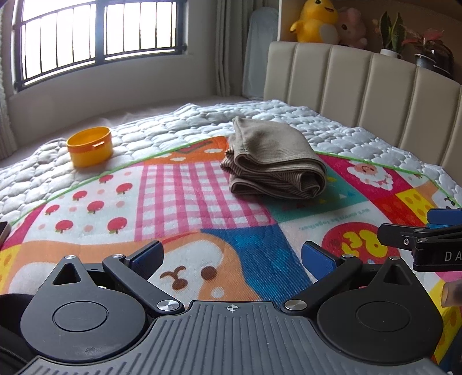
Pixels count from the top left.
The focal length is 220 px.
The garment measures 16.0 centimetres across.
Relative to the camera, the mat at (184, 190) sits at a depth of 33.6 centimetres.
Ranking the orange tub and the garment by depth, the farther comes out as the orange tub.
